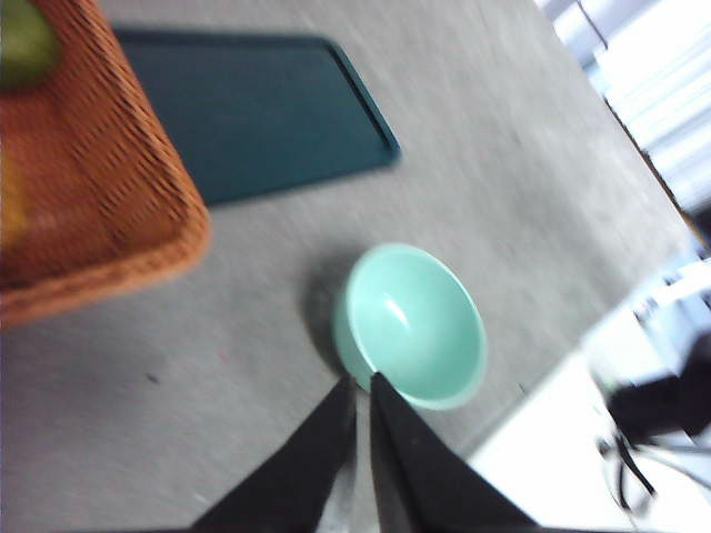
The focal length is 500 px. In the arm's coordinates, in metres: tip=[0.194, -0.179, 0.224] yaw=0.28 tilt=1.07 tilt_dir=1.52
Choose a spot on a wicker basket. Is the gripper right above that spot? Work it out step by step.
Wicker basket: at (119, 222)
Spot straight below the gripper: (170, 520)
Offset right in the picture ~ -0.070 m
Offset up in the picture ~ 0.151 m
Picture right, in the arm's axes = (cos(yaw), sin(yaw)) = (cos(0.28), sin(0.28)) = (0.961, 0.276)
Picture up, in the arm's axes = (-sin(yaw), cos(yaw)) = (-0.276, 0.961)
Move = offset right * picture right + offset up * picture up = -0.070 * (0.961, 0.276) + 0.151 * (-0.276, 0.961) = (-0.109, 0.126) m
New position = tip + move = (0.194, -0.179) + (-0.109, 0.126) = (0.085, -0.053) m
Distance to move = sqrt((-0.109)**2 + 0.126**2) = 0.167 m
Lined up (within 0.02 m)? 0.167 >= 0.02, so no
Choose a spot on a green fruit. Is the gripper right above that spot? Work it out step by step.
Green fruit: at (28, 39)
Spot straight below the gripper: (170, 520)
Offset right in the picture ~ -0.144 m
Offset up in the picture ~ 0.220 m
Picture right, in the arm's axes = (cos(yaw), sin(yaw)) = (cos(0.28), sin(0.28)) = (0.961, 0.276)
Picture up, in the arm's axes = (-sin(yaw), cos(yaw)) = (-0.276, 0.961)
Move = offset right * picture right + offset up * picture up = -0.144 * (0.961, 0.276) + 0.220 * (-0.276, 0.961) = (-0.199, 0.172) m
New position = tip + move = (0.194, -0.179) + (-0.199, 0.172) = (-0.005, -0.007) m
Distance to move = sqrt((-0.199)**2 + 0.172**2) = 0.263 m
Lined up (within 0.02 m)? 0.263 >= 0.02, so no
